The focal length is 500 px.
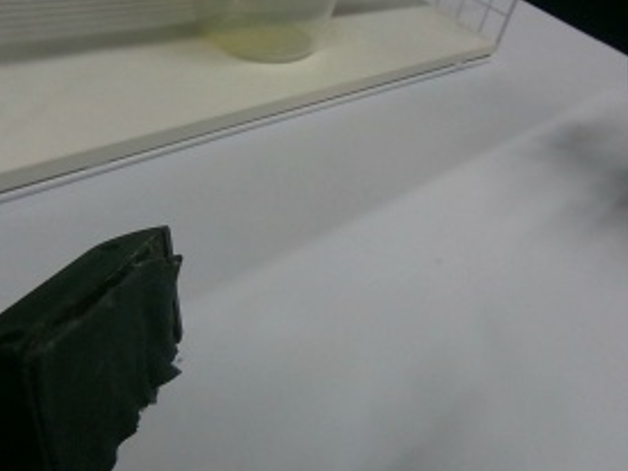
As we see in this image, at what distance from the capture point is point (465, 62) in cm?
39.4

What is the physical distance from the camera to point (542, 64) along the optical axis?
43.8 cm

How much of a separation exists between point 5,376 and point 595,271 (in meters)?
0.262

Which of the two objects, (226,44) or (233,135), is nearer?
(233,135)

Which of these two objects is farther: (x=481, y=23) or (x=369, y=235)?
(x=481, y=23)

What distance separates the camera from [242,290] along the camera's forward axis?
0.664 feet

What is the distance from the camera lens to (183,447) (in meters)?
0.157

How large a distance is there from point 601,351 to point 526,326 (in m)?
0.036

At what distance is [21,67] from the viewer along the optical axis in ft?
0.845

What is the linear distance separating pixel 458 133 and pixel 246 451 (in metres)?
0.243

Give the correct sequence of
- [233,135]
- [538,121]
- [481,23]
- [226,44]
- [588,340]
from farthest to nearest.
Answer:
[481,23], [538,121], [226,44], [233,135], [588,340]

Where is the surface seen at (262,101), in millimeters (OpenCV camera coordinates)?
(-28, -74, 278)

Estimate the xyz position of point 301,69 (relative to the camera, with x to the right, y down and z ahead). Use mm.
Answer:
(-7, -105, 313)

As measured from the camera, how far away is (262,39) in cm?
29.9

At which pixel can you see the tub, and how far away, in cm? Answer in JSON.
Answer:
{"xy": [267, 12], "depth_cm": 28.8}

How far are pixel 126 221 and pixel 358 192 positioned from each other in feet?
0.366

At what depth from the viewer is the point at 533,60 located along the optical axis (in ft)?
1.443

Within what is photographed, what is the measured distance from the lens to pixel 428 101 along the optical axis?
34.4 centimetres
